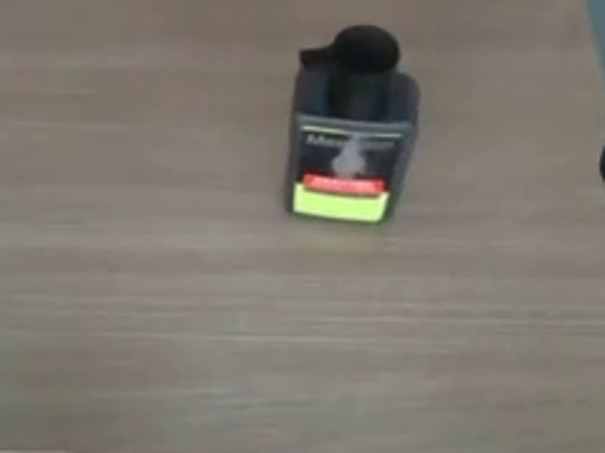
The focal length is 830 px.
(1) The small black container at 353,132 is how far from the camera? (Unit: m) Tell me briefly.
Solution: The small black container at 353,132 has a depth from the camera of 0.399m.
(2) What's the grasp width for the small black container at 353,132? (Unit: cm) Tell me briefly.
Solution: The small black container at 353,132 is roughly 5.9cm across.
